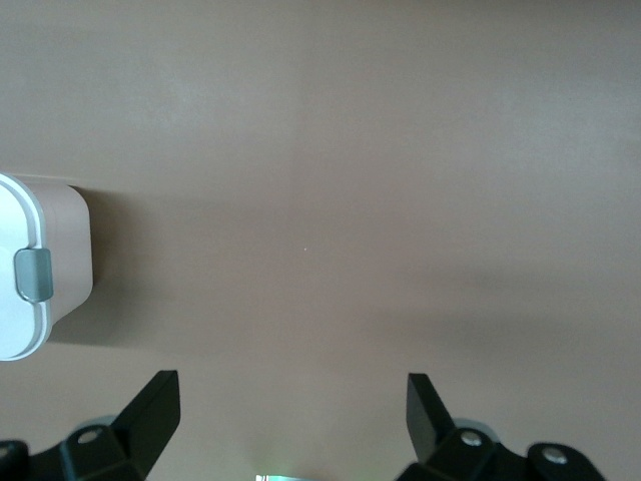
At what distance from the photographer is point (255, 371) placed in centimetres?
64.0

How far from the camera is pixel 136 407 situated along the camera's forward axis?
4.73 inches

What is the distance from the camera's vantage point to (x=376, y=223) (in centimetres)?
58.6

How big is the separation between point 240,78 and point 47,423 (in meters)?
0.672

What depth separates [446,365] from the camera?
0.627 m

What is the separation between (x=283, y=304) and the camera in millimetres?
616

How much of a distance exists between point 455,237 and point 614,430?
17.02 inches

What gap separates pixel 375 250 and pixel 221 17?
397mm

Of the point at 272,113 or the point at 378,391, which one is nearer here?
the point at 272,113

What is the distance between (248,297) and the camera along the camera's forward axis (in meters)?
0.615

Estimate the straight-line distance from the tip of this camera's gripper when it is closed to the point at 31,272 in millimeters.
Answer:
418

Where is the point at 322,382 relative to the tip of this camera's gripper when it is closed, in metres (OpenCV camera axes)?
(0.009, 0.172, 0.476)

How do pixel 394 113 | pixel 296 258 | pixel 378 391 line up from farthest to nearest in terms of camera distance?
1. pixel 378 391
2. pixel 296 258
3. pixel 394 113

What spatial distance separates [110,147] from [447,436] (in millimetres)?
616

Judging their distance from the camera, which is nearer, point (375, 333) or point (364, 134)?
point (364, 134)

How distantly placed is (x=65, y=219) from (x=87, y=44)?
10.05 inches

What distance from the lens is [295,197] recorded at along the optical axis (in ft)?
1.910

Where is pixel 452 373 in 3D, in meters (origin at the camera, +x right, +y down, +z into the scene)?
(0.211, 0.214, 0.630)

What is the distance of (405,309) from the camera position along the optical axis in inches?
24.04

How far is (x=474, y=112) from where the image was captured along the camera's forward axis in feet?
1.805

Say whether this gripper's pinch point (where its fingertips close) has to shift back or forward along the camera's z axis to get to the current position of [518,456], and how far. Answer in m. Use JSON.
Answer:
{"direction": "back", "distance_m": 0.059}

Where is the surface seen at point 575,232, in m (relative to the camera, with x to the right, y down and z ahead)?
(0.380, -0.014, 0.579)

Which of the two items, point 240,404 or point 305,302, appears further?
point 240,404

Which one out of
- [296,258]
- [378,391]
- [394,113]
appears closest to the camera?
[394,113]

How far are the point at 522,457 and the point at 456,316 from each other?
53.4 centimetres

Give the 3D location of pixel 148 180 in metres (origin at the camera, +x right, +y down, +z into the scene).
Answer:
(-0.264, -0.093, 0.584)

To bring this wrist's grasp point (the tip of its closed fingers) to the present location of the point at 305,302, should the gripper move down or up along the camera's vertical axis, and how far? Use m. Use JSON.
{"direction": "down", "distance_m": 0.035}
